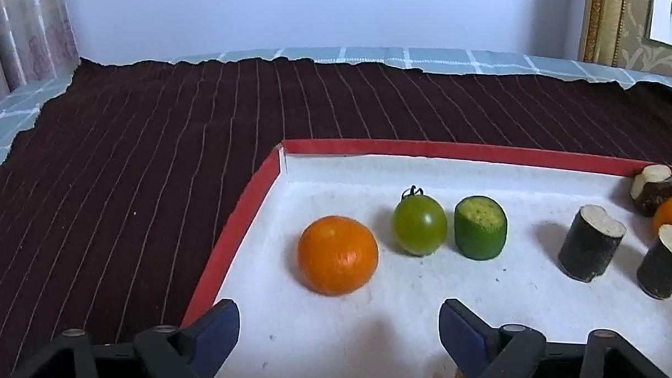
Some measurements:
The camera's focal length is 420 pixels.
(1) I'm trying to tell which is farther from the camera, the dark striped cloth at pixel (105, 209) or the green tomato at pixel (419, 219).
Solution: dark striped cloth
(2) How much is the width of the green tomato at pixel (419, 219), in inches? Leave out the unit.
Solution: 1.3
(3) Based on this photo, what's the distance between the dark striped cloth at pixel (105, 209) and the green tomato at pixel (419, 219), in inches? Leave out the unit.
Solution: 9.3
